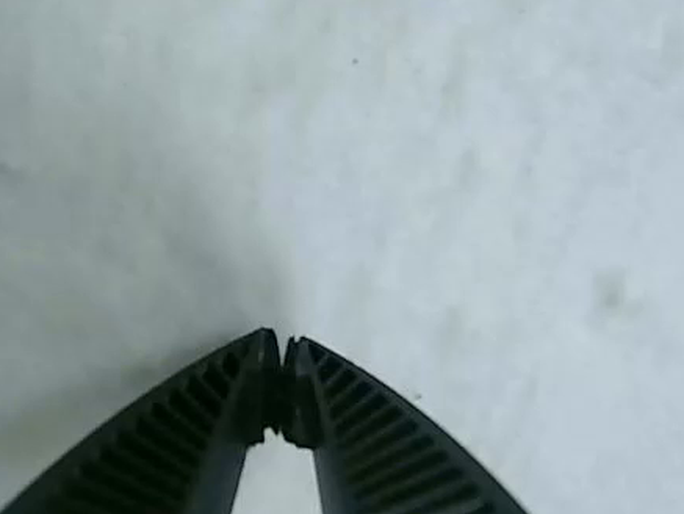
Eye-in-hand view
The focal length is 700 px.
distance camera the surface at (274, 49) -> 12.4 centimetres.
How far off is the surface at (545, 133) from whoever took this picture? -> 13.9 centimetres.
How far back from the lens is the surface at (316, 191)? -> 12.9 centimetres.
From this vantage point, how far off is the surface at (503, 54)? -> 13.5 centimetres.
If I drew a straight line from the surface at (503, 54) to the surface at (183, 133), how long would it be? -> 6.2 centimetres.
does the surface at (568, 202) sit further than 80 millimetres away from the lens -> Yep.
